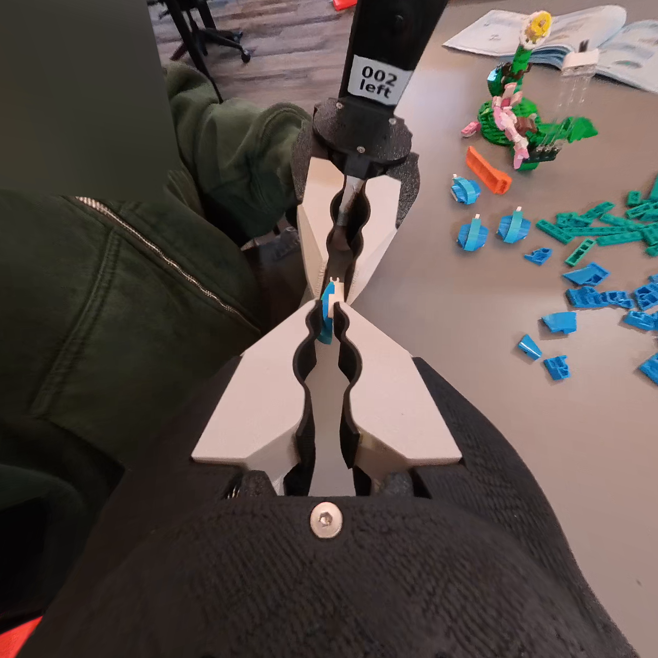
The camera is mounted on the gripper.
1. Of point (303,75) and point (267,195), which has the smaller depth? Use a full sentence.
Point (303,75) and point (267,195) differ in depth, and the closer of them is point (267,195).
2. Of point (31,370) and point (484,494), which has the smaller depth? Use a full sentence.
Point (31,370) and point (484,494) differ in depth, and the closer of them is point (484,494).
3. Of point (358,513) and point (392,288), which has the smaller depth? Use a full sentence.
Point (358,513) and point (392,288) differ in depth, and the closer of them is point (358,513).
4. How far is point (518,127) from me, looking through this camera? Use a full sentence.
From the lens, point (518,127) is about 254 mm away.
5. What distance is there between point (303,75) and point (518,127)? Use a full sentence.
Taking depth into account, point (303,75) and point (518,127) are 2374 mm apart.
6. Please determine how far apart point (267,195) and point (31,370) are. Use a full sentence.
The estimated distance from point (31,370) to point (267,195) is 242 mm.
7. Calculate the distance from point (392,288) to point (358,513). Use a full sentence.
The direct distance between point (392,288) and point (358,513) works out to 229 mm.
